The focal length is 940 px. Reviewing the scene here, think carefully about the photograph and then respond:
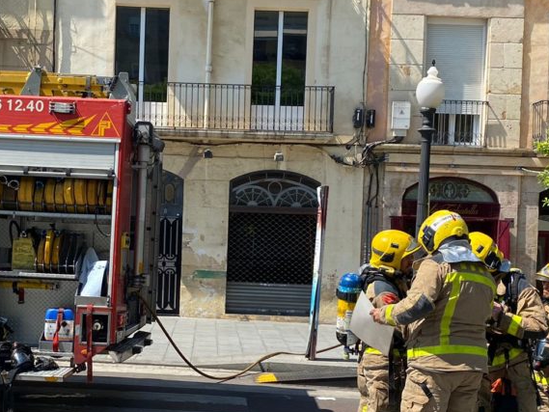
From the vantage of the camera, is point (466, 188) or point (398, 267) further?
point (466, 188)

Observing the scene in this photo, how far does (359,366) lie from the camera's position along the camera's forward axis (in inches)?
258

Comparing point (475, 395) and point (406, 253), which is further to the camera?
point (406, 253)

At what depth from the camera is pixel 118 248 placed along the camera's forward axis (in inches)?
332

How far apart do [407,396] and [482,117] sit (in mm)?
15377

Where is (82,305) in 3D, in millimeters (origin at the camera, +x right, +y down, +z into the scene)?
(-1726, 893, 8320)

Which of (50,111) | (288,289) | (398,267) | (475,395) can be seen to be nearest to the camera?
(475,395)

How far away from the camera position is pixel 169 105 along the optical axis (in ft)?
65.6

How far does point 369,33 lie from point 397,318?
15532 mm

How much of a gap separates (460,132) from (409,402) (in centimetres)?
1535

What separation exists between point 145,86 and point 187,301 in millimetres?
4691

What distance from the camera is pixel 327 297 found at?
20.0 m

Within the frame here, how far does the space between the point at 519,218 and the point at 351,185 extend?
352 cm

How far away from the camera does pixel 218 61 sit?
20.2 m

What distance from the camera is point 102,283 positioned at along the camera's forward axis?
8.39 m

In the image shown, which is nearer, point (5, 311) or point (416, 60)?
point (5, 311)

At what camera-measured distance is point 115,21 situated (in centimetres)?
2006

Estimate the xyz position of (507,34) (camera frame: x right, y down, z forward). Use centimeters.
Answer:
(478, -354, 2023)

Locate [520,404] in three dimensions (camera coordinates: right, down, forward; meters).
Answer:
(1.59, 1.29, 6.20)

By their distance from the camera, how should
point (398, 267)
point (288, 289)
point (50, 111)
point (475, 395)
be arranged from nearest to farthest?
point (475, 395), point (398, 267), point (50, 111), point (288, 289)

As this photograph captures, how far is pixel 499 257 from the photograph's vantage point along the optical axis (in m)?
6.62

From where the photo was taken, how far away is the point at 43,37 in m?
19.9

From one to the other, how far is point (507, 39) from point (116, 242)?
45.5 feet
